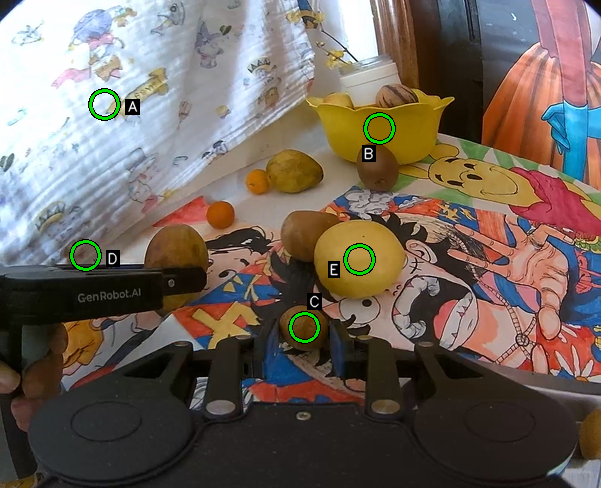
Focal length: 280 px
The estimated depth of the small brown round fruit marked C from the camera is 5.3 inches.
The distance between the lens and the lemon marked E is 6.8 inches.
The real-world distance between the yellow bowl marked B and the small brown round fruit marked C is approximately 10.8 inches.
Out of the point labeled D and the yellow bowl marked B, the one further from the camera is the yellow bowl marked B.
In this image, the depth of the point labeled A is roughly 6.9 inches.
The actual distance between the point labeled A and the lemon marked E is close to 10.1 inches.
